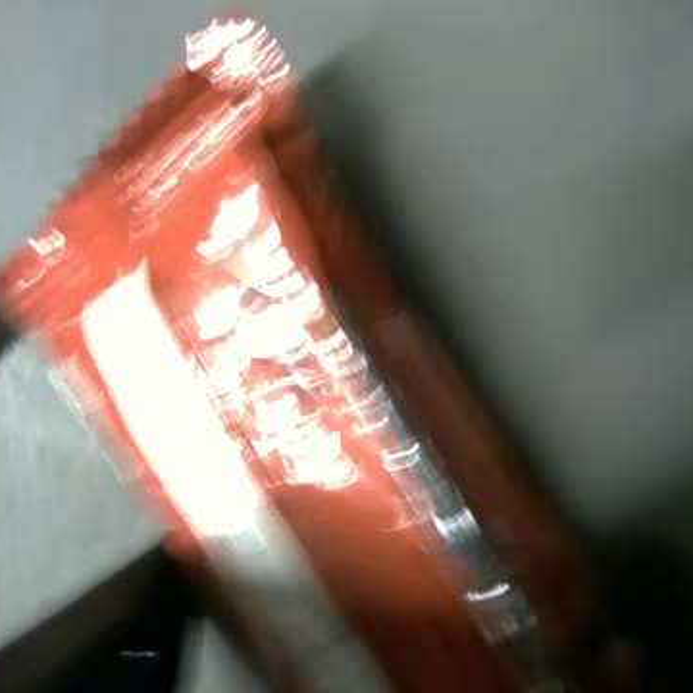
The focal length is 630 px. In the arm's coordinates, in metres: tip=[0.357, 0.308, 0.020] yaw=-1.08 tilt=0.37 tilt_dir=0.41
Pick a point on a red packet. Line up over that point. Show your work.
Red packet: at (262, 378)
Spot straight below the gripper: (405, 568)
Error right in the picture ≈ -0.017 m
Error up in the picture ≈ 0.032 m
Picture right, in the arm's axes = (cos(yaw), sin(yaw)) = (cos(-1.08), sin(-1.08)) = (0.471, -0.882)
Picture up, in the arm's axes = (-sin(yaw), cos(yaw)) = (0.882, 0.471)
Move = error right × picture right + error up × picture up = -0.017 × (0.471, -0.882) + 0.032 × (0.882, 0.471) = (0.020, 0.030) m
Target = tip + move = (0.357, 0.308) + (0.020, 0.030) = (0.377, 0.338) m
Distance to move = √(0.020² + 0.030²) = 0.036 m
Lined up before moving (within 0.02 m)? 0.036 ≥ 0.02, so no
